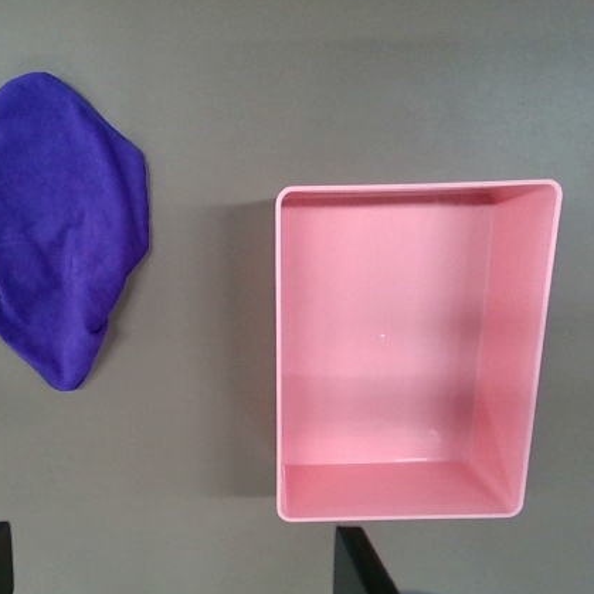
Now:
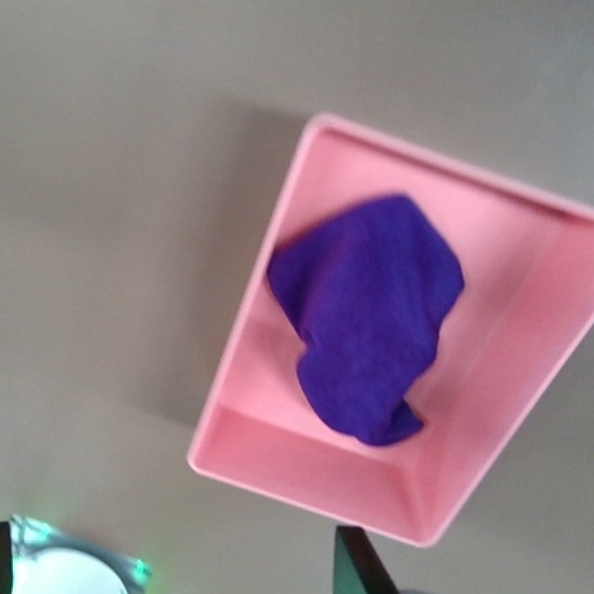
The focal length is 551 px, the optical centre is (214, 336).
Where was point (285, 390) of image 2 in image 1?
[335, 428]
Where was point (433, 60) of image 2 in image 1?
[345, 128]
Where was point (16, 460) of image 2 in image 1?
[115, 593]
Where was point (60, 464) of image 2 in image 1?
[158, 581]
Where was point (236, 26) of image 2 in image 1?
[192, 155]
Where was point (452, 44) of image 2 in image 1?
[354, 113]
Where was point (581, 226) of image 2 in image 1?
[507, 198]
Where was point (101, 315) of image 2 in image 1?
[155, 420]
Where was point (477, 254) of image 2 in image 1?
[442, 254]
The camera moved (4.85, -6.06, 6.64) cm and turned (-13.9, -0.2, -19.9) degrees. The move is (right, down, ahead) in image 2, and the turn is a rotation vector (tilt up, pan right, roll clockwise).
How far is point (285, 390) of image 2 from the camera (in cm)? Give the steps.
Match in image 1: (335, 428)
Lens distortion: small
Without the rotation = (335, 428) rotated by (13.9, 0.2, 19.9) degrees = (320, 331)
Shift in y = 331 - 390 = -59 px
Pixels from centre = 331 - 336 = -5 px
Depth = (focal length * move down - pixels from centre * move ahead) / shift = (551 * (-6.06) - (-5) * 6.64) / (-59) = (-3339.06 - (-33.2)) / (-59) = -3305.86 / (-59) = 56.0 cm
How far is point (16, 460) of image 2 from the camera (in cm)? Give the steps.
Match in image 1: (115, 593)
Lens distortion: small
Without the rotation = (115, 593) rotated by (13.9, 0.2, 19.9) degrees = (70, 403)
Shift in y = 403 - 460 = -57 px
Pixels from centre = 403 - 336 = 67 px
Depth = (focal length * move down - pixels from centre * move ahead) / shift = (551 * (-6.06) - 67 * 6.64) / (-57) = (-3339.06 - 444.88) / (-57) = -3783.94 / (-57) = 66.4 cm
